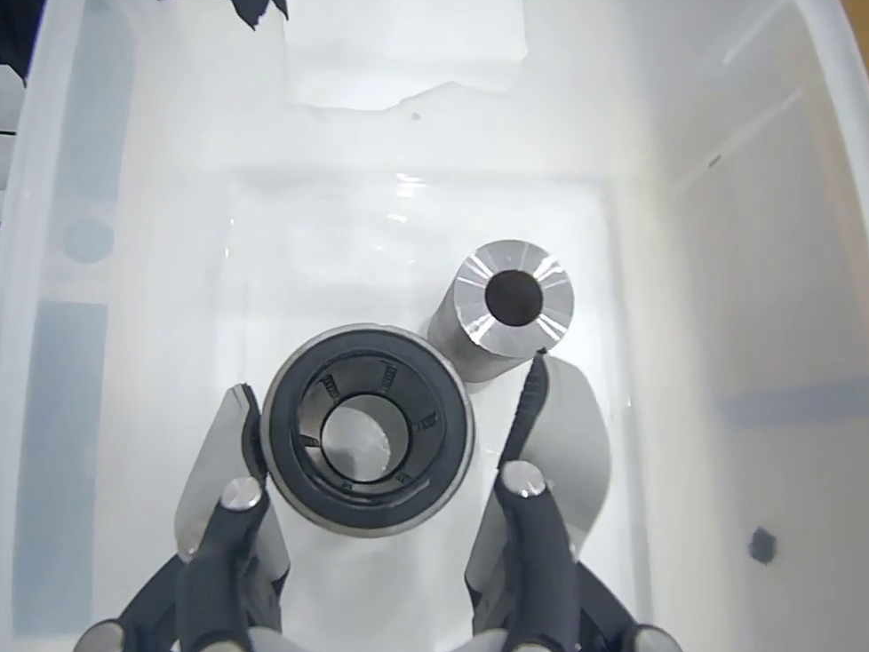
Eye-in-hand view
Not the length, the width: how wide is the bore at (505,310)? I'd estimate 1.8 cm.
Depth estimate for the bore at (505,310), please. It's 13.1 cm away.
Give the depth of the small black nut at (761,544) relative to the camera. 11.7 cm, roughly.
